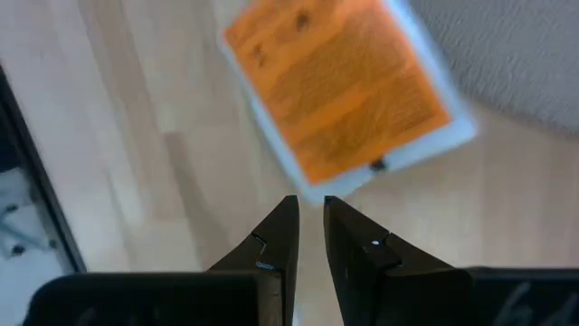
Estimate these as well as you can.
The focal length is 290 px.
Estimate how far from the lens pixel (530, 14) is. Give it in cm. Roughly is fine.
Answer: About 8cm.
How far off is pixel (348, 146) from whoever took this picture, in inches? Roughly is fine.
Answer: About 4in.
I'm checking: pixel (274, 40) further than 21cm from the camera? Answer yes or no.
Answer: No.
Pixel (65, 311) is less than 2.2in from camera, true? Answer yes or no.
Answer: Yes.
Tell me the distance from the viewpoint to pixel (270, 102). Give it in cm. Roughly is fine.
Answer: About 11cm.
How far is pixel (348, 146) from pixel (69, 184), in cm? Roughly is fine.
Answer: About 17cm.
